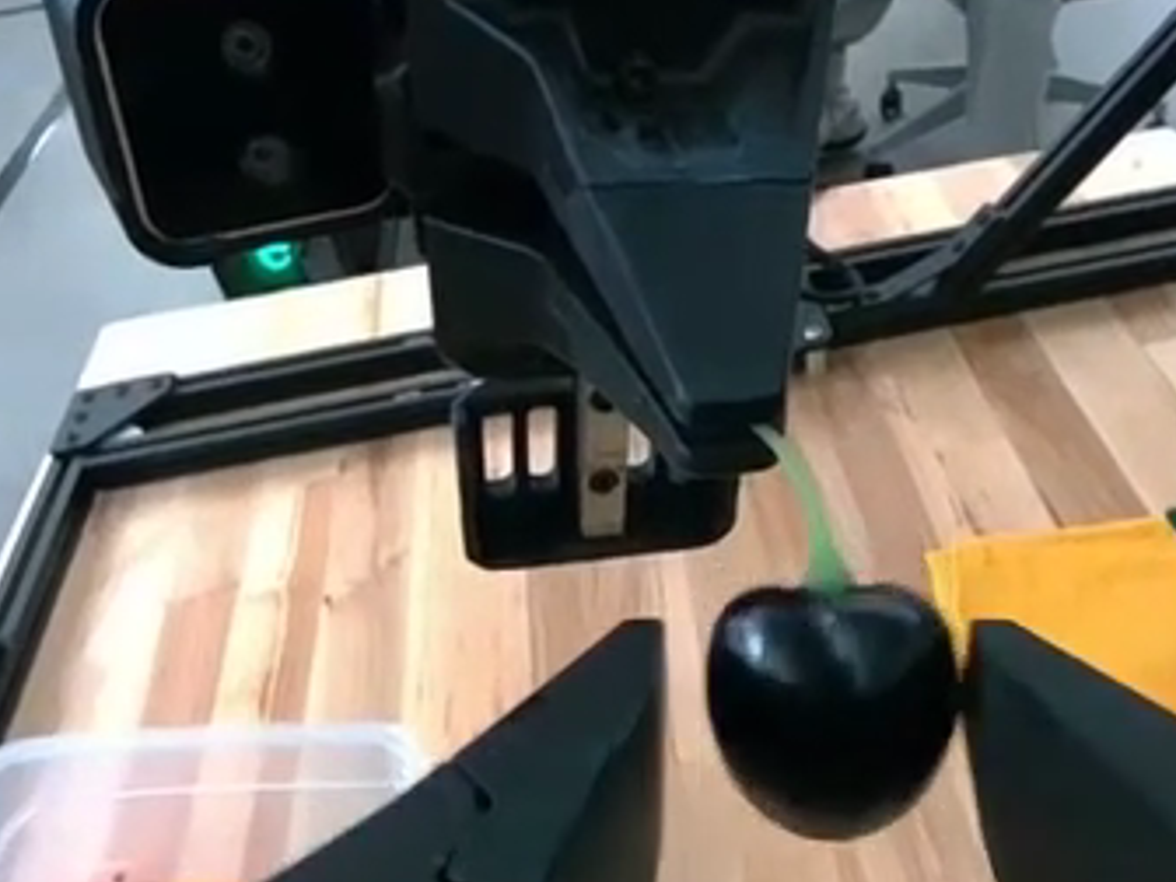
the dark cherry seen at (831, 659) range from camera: 0.093m
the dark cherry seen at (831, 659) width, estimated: 0.021m
